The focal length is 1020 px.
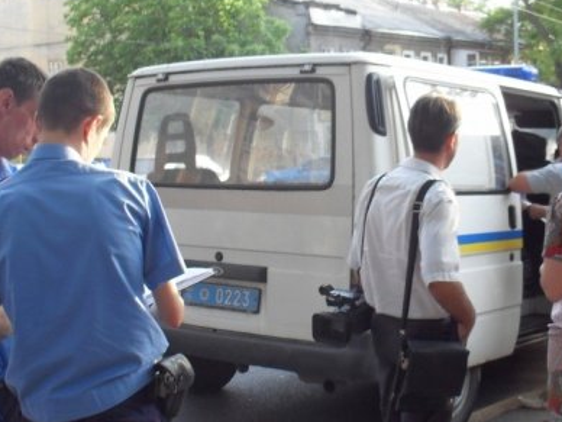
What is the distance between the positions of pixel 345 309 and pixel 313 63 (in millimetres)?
1618

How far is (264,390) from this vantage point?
712 cm

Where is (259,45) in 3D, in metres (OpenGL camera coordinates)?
(-0.80, 6.23, -38.60)

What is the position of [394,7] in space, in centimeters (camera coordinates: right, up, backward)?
(680, 1213, -6153)

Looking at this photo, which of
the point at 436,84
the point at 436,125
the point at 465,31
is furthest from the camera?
the point at 465,31

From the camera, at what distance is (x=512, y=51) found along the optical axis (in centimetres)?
5489

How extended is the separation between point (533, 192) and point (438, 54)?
52658 mm

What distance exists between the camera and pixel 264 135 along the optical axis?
564cm

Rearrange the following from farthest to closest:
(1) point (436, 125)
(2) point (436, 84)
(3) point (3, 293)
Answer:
1. (2) point (436, 84)
2. (1) point (436, 125)
3. (3) point (3, 293)

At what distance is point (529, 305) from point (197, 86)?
116 inches

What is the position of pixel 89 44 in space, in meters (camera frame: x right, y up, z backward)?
(-7.38, 6.40, -39.14)

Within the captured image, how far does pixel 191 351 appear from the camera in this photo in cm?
578

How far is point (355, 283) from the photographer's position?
5044mm

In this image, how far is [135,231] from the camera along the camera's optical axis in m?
2.61

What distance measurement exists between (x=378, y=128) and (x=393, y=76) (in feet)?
1.07

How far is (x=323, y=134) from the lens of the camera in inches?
212

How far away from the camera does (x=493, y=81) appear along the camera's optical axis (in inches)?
249

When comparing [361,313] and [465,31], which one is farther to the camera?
[465,31]

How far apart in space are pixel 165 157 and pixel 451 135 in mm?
2507

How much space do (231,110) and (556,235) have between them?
2410mm

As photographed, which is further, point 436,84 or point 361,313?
point 436,84

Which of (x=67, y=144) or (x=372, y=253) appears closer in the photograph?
(x=67, y=144)

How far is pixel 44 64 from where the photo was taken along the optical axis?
51302 millimetres
